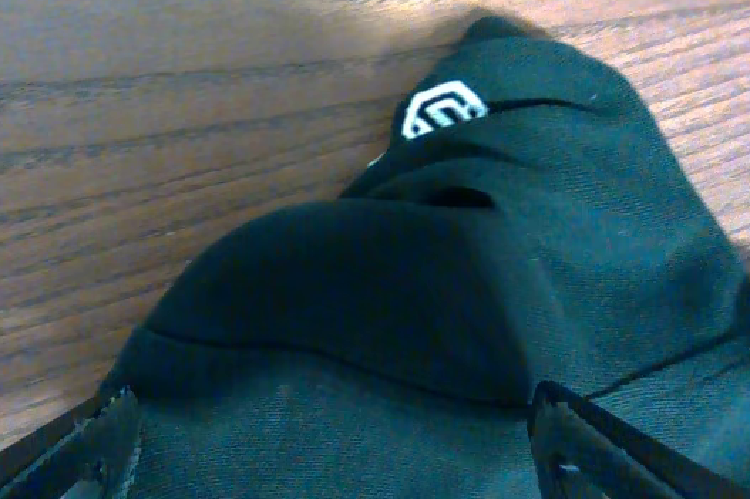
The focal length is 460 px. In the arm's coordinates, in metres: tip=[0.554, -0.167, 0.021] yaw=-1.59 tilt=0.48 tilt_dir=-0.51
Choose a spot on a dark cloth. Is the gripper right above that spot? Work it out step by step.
Dark cloth: pixel (518, 262)
Going straight down, the gripper lands at: (303, 379)
Offset right in the image ≈ 0.056 m
Offset up in the image ≈ 0.028 m
Image right, in the arm's axes = (cos(yaw), sin(yaw)) = (cos(-1.59), sin(-1.59)) = (-0.019, -1.000)
Image up, in the arm's axes = (-sin(yaw), cos(yaw)) = (1.000, -0.019)
Move = offset right * image right + offset up * image up = 0.056 * (-0.019, -1.000) + 0.028 * (1.000, -0.019) = (0.027, -0.057) m
New position = tip + move = (0.554, -0.167) + (0.027, -0.057) = (0.581, -0.224) m
Length of the move = sqrt(0.027^2 + (-0.057)^2) = 0.063 m
Lined up (within 0.02 m)? 0.063 >= 0.02, so no
